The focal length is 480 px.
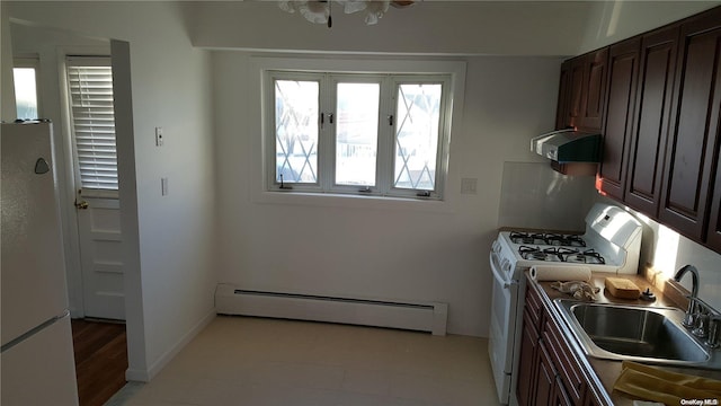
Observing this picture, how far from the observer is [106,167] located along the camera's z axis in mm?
3594

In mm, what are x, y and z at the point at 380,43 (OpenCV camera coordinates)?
(133, -1074, 3219)

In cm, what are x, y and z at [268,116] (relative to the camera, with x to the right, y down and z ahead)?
(-73, -69, 380)

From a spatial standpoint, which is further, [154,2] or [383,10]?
[154,2]

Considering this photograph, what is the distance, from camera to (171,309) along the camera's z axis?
329cm

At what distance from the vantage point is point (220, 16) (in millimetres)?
3307

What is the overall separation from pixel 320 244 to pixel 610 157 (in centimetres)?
221

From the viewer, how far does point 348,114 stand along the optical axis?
12.3 ft

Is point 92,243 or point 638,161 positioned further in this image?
point 92,243

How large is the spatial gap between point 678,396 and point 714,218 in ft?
1.85

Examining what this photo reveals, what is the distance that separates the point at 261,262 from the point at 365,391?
146cm

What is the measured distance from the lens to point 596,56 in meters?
2.63

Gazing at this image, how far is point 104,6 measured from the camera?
2453 millimetres

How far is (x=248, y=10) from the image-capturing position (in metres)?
3.28

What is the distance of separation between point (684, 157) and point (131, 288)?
9.54ft

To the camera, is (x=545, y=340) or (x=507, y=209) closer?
(x=545, y=340)

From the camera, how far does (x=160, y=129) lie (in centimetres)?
299

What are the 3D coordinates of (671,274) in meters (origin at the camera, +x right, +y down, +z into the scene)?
(1.53, 0.35, 2.34)

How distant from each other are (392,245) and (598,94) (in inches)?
71.8

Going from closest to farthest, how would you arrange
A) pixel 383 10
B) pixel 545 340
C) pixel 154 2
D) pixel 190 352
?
1. pixel 383 10
2. pixel 545 340
3. pixel 154 2
4. pixel 190 352

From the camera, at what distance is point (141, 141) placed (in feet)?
9.17

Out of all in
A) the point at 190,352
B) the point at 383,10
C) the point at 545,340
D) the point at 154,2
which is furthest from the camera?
the point at 190,352

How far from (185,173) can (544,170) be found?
8.41ft
